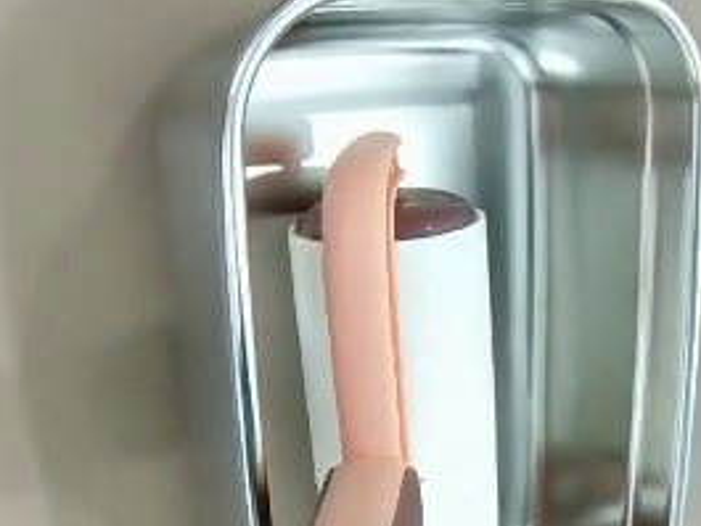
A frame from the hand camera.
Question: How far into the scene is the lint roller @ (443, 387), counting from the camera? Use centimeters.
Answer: 20.1cm.

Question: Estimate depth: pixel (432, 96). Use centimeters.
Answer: 24.5cm.

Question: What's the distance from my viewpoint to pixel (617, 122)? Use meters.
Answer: 0.241m.

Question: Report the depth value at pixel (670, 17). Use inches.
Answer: 8.3in.

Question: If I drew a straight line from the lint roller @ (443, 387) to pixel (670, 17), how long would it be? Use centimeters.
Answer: 10.0cm.

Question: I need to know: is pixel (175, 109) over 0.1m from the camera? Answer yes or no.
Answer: Yes.

